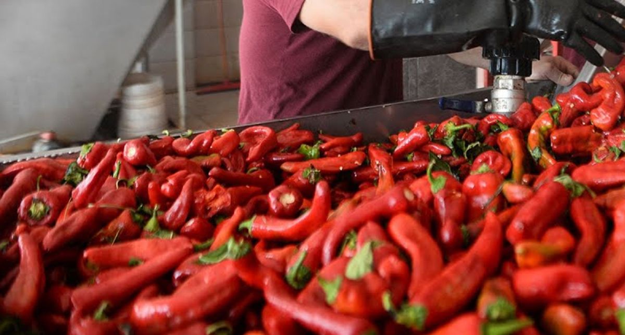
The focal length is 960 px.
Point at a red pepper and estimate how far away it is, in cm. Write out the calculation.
Location: (128, 280)
Endpoints: (74, 306), (191, 249)
Size in the image = √((191 − 74)² + (306 − 249)²) = 130 px
True size ≈ 14.0 cm
Distance = focal length × true size ÷ size in the image = 960 × 14.0 ÷ 130 = 103.4 cm
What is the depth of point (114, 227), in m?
1.153
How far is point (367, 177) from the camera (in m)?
1.421
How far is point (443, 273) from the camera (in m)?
0.938
